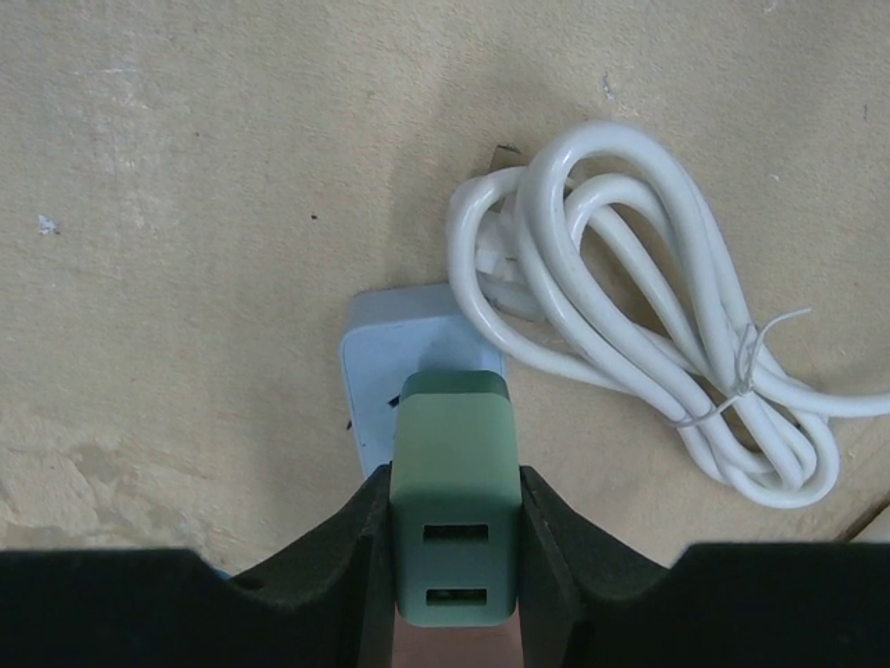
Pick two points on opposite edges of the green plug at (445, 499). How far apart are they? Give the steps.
Physical size: about 2.1 cm
Endpoints: (390, 499), (520, 499)
Size in the image = 520 - 390 = 130 px
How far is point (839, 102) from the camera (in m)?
0.167
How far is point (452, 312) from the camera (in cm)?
15.6
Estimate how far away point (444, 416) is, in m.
0.130
